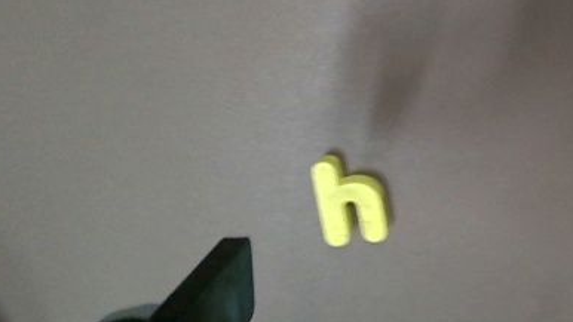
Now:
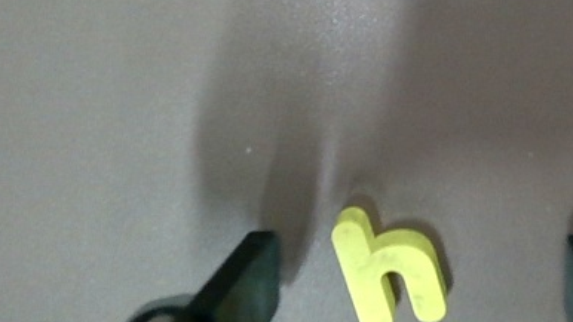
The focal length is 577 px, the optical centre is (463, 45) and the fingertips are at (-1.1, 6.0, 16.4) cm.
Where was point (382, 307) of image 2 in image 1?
[341, 226]
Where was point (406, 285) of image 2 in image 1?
[360, 212]
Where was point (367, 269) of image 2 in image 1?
[333, 197]
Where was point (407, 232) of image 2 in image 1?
[366, 177]
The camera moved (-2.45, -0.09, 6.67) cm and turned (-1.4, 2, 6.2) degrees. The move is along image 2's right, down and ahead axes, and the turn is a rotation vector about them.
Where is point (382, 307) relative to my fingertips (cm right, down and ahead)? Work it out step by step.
Match in image 1: (341, 226)
Lens distortion: small
Corrected for the turn = (341, 226) rotated by (1.4, -2, -6.2) degrees = (340, 225)
Disparity in y = 225 - 307 = -82 px
Pixels from centre = 225 - 45 = 180 px
Depth = (focal length * move down - pixels from centre * move ahead) / disparity = (577 * (-0.09) - 180 * 6.67) / (-82) = (-51.93 - 1200.6) / (-82) = -1252.53 / (-82) = 15.3 cm
Right of the camera = (x - centre x) * depth / focal length = (382 - 463) * 15.3 / 577 = -2.1 cm
Down from the camera = (y - centre y) * depth / focal length = (307 - 45) * 15.3 / 577 = 6.9 cm
Offset = (right, down, depth) - fingertips = (-2.1, 6.9, 15.3) - (-1.1, 6.0, 16.4) = (-1.0, 0.9, -1.1) cm
Between the fingers? yes
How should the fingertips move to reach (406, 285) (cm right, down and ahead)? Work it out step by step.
Match in image 1: (360, 212)
Lens distortion: small
Corrected for the turn = (360, 212) rotated by (1.4, -2, -6.2) degrees = (358, 209)
Disparity in y = 209 - 285 = -76 px
Pixels from centre = 209 - 45 = 164 px
Depth = (focal length * move down - pixels from centre * move ahead) / disparity = (577 * (-0.09) - 164 * 6.67) / (-76) = (-51.93 - 1093.88) / (-76) = -1145.81 / (-76) = 15.1 cm
Right of the camera = (x - centre x) * depth / focal length = (406 - 463) * 15.1 / 577 = -1.5 cm
Down from the camera = (y - centre y) * depth / focal length = (285 - 45) * 15.1 / 577 = 6.3 cm
Offset = (right, down, depth) - fingertips = (-1.5, 6.3, 15.1) - (-1.1, 6.0, 16.4) = (-0.4, 0.3, -1.3) cm
Between the fingers? yes
